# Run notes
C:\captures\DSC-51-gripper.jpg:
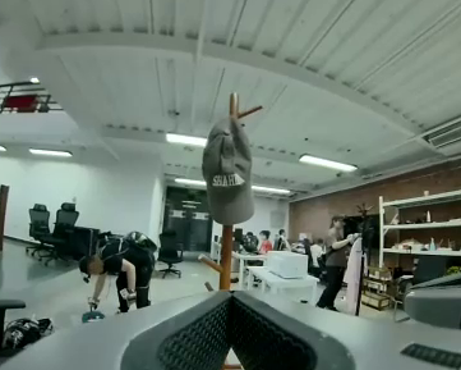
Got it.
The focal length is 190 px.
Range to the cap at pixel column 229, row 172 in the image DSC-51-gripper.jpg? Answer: The cap at pixel column 229, row 172 in the image DSC-51-gripper.jpg sits about 1.5 ft away.
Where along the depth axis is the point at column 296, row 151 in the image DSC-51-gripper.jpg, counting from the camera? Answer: Around 12.2 ft.
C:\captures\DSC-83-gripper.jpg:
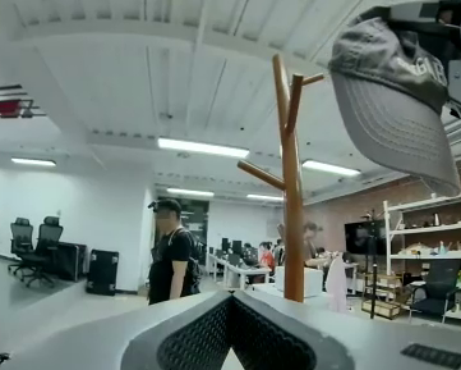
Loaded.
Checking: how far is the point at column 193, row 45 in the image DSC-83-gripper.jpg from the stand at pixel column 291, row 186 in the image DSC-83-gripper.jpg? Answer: Roughly 4.8 ft in a straight line.
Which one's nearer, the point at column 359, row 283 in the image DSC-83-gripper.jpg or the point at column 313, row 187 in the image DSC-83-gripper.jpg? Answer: The point at column 359, row 283 in the image DSC-83-gripper.jpg is the nearer one.
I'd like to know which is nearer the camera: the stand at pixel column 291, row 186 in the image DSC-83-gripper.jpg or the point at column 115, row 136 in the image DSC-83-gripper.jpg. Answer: The stand at pixel column 291, row 186 in the image DSC-83-gripper.jpg, it seems.
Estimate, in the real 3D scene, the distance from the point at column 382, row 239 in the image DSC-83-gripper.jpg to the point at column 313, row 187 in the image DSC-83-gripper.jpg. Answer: The distance is about 6.3 ft.
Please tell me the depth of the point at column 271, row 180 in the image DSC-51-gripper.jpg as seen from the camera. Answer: The camera is 15.4 ft from the point at column 271, row 180 in the image DSC-51-gripper.jpg.
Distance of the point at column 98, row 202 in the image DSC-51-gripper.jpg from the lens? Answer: 12.1 ft, roughly.
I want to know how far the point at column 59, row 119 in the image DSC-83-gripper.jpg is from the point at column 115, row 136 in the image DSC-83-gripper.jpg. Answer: That's roughly 3.2 ft.
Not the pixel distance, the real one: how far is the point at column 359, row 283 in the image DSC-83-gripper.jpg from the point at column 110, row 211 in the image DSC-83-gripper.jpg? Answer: Around 17.3 ft.
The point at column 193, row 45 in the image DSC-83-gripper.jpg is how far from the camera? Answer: I'd estimate 4.2 ft.
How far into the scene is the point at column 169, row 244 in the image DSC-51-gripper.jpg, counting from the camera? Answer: It's about 13.7 ft away.
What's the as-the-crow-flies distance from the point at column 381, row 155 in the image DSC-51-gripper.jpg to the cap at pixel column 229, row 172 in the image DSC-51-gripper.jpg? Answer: 13.8 ft
